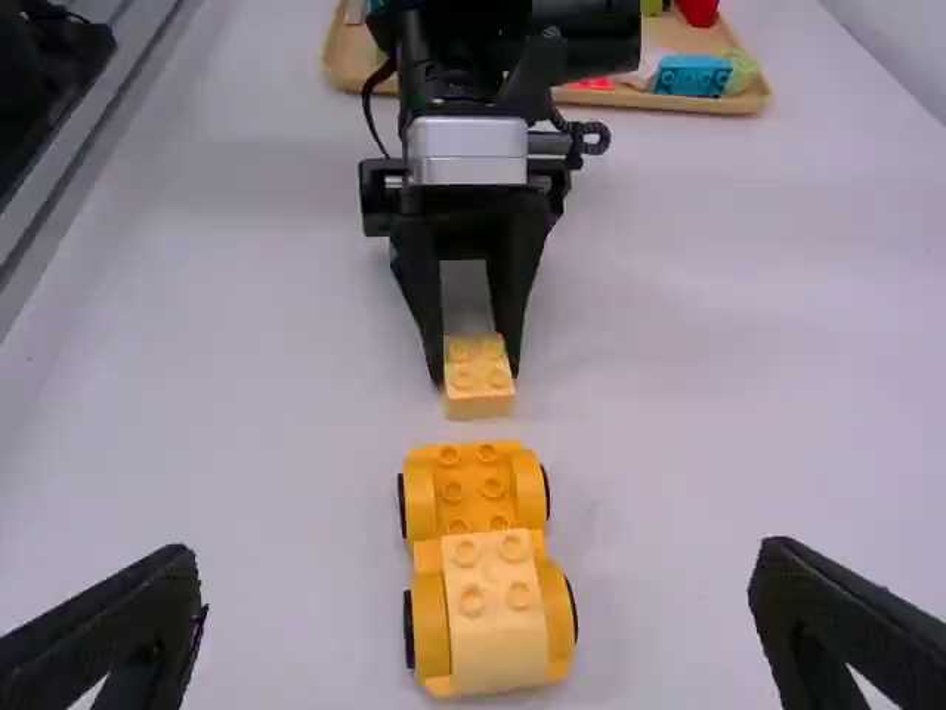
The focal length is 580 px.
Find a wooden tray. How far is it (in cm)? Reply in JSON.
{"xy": [349, 55], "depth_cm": 49.1}
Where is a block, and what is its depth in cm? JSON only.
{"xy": [478, 373], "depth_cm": 27.8}
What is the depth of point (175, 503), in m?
0.247
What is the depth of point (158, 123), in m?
0.418
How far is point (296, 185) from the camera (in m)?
0.386
